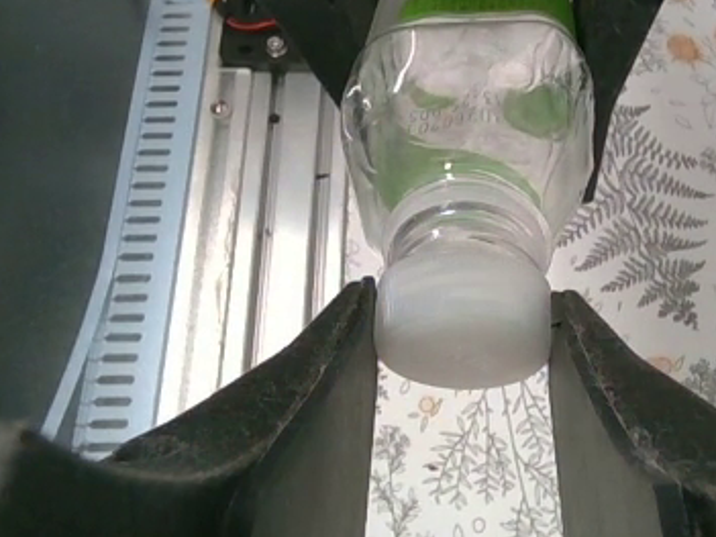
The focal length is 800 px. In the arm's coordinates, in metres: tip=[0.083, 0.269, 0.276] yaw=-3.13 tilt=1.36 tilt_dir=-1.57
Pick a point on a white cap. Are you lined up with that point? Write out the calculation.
White cap: at (462, 325)
Where the gripper would land, going straight down: (465, 306)
Error right in the picture ≈ -0.001 m
Error up in the picture ≈ -0.008 m
Picture right, in the arm's axes = (cos(yaw), sin(yaw)) = (cos(-3.13), sin(-3.13)) = (-1.000, -0.012)
Picture up, in the arm's axes = (-sin(yaw), cos(yaw)) = (0.012, -1.000)
Move = error right × picture right + error up × picture up = -0.001 × (-1.000, -0.012) + (-0.008) × (0.012, -1.000) = (0.001, 0.008) m
New position = tip + move = (0.083, 0.269) + (0.001, 0.008) = (0.084, 0.277) m
Length of the move = √(0.001² + 0.008²) = 0.008 m
Lined up (within 0.02 m)? 0.008 < 0.02, so yes
